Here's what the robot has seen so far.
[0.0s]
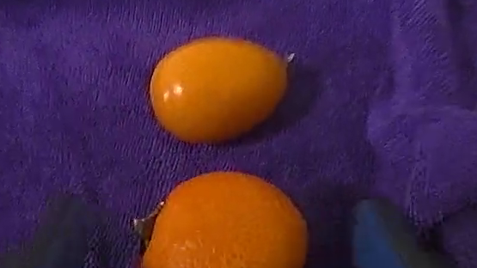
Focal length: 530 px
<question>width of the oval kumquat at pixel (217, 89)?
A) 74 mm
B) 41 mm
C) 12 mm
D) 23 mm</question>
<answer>B) 41 mm</answer>
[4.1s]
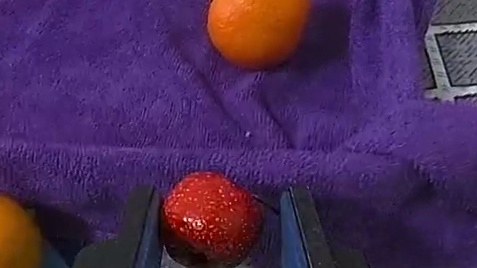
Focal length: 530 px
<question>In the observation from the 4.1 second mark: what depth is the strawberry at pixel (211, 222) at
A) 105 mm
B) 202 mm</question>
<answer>A) 105 mm</answer>
